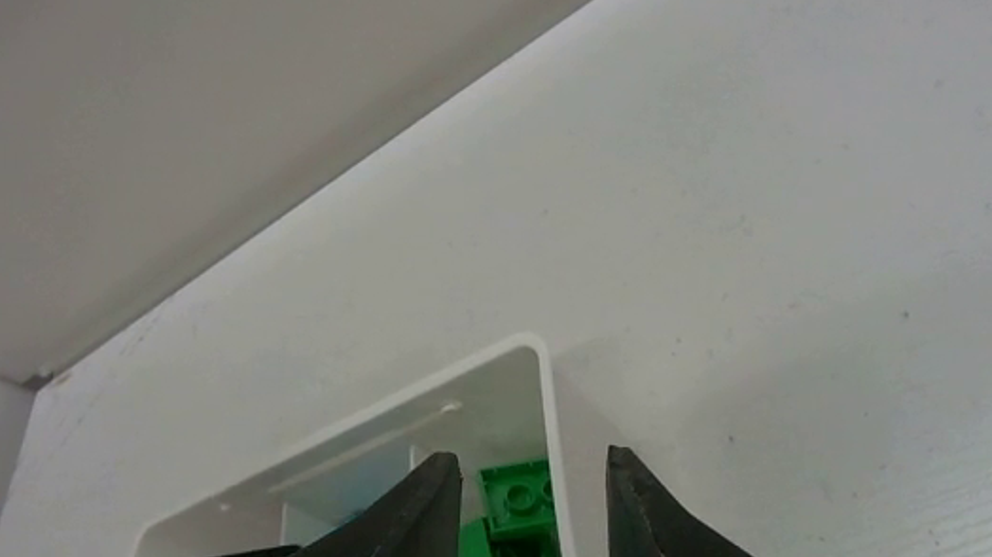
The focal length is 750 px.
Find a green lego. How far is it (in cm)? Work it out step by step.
Location: (519, 497)
Edge pixels: (512, 464), (525, 539)
Size in pixels = sqrt((525 - 512)^2 + (539 - 464)^2) = 76 px
Physical size ≈ 3.4 cm
Distance from the camera = focal length * physical size / size in pixels = 750 * 3.4 / 76 = 33.6 cm
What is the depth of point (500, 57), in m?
0.569
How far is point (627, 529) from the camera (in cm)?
10.3
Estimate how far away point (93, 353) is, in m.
0.766
